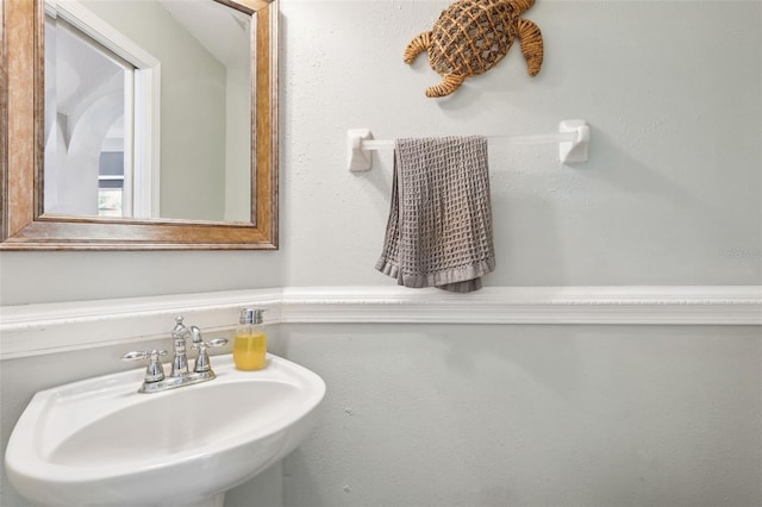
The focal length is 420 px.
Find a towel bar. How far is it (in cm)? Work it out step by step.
Position in the image: (566, 142)
Edge pixels: (347, 149), (589, 139)
Apparent span = sqrt((589 - 347)^2 + (149 - 139)^2) = 242 px
True span ≈ 60.5 cm
Distance = focal length * true span / apparent span = 420 * 60.5 / 242 = 105.0 cm
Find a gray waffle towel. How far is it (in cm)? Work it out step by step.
Position in the image: (439, 214)
Edge pixels: (436, 286), (444, 137)
Apparent span = sqrt((444 - 436)^2 + (286 - 137)^2) = 149 px
True span ≈ 35.8 cm
Distance = focal length * true span / apparent span = 420 * 35.8 / 149 = 100.9 cm
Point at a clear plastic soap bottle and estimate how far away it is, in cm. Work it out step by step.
Position in the image: (250, 340)
Edge pixels: (249, 369), (251, 308)
Apparent span = sqrt((251 - 249)^2 + (369 - 308)^2) = 61 px
True span ≈ 13.8 cm
Distance = focal length * true span / apparent span = 420 * 13.8 / 61 = 95.0 cm
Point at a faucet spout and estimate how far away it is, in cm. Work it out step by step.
Position in the image: (179, 348)
Edge pixels: (177, 376), (180, 315)
Apparent span = sqrt((180 - 177)^2 + (376 - 315)^2) = 61 px
True span ≈ 12.7 cm
Distance = focal length * true span / apparent span = 420 * 12.7 / 61 = 87.4 cm
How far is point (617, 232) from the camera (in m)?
1.073
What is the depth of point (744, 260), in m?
1.056
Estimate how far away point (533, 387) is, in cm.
108.9
